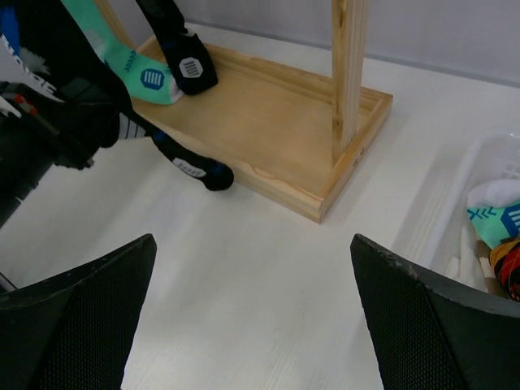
To center on the teal-and-white sock at (497, 218), the arm must translate right.
Moving straight along its axis, the tool tip reaches the level of the teal-and-white sock at (497, 218) after 14.8 centimetres.
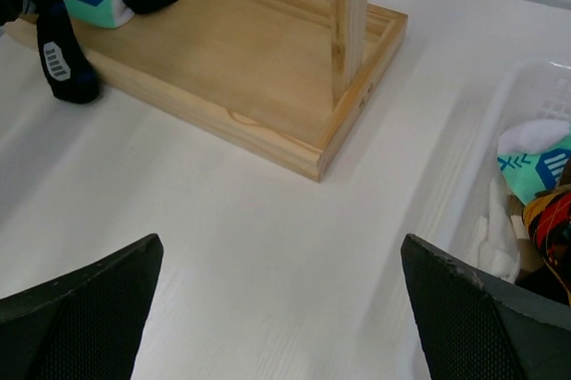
To center on the upright post at (350, 7), the arm must translate right.
Moving straight along its axis, the tool tip reaches the level of the white basket at (558, 96) after 23.4 centimetres.
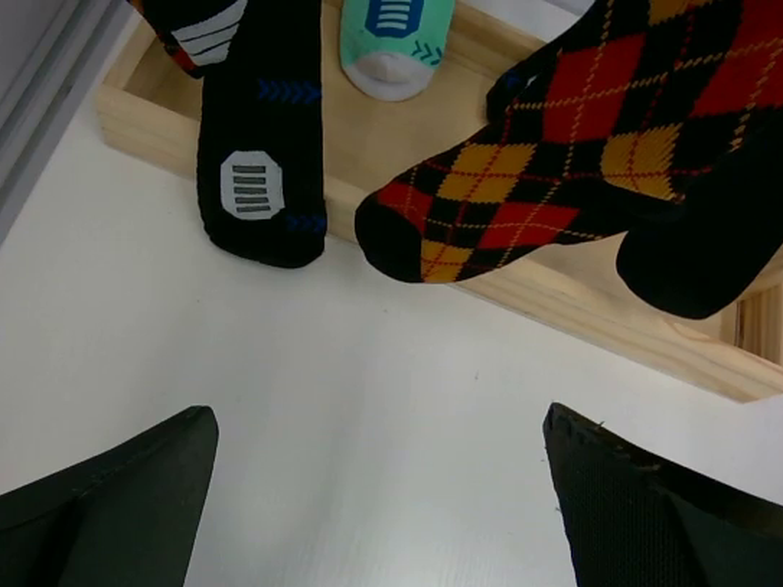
To center on the argyle sock at (537, 179), the arm must translate right.
Moving straight along its axis, the tool tip reaches the level of the argyle sock at (537, 179) after 12.5 centimetres.
